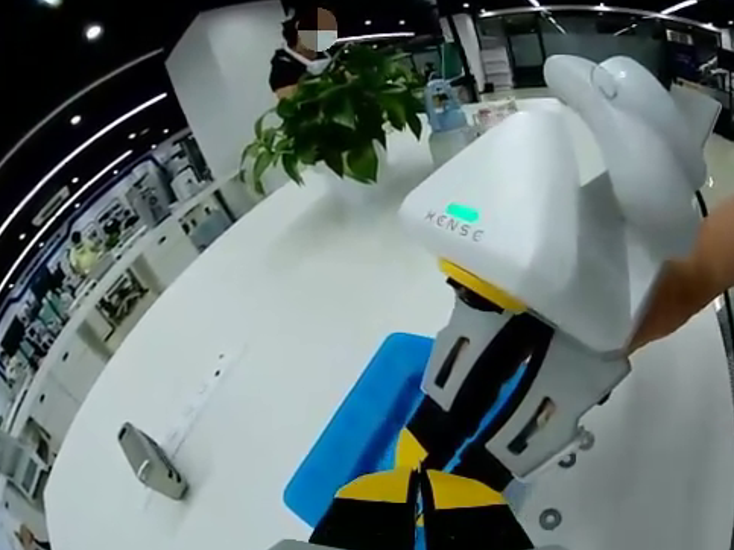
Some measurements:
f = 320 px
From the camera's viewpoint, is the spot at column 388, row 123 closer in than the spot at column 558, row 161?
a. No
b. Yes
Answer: a
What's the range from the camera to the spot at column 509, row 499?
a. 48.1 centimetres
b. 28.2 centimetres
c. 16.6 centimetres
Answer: c
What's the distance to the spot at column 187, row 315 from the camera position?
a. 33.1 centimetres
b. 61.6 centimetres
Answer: b
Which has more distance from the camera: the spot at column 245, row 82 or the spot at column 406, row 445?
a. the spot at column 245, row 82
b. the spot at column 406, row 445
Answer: a
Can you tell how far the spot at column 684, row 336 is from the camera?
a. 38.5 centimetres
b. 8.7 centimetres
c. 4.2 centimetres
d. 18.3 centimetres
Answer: d
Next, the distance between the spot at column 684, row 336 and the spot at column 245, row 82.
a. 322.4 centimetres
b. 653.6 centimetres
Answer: a
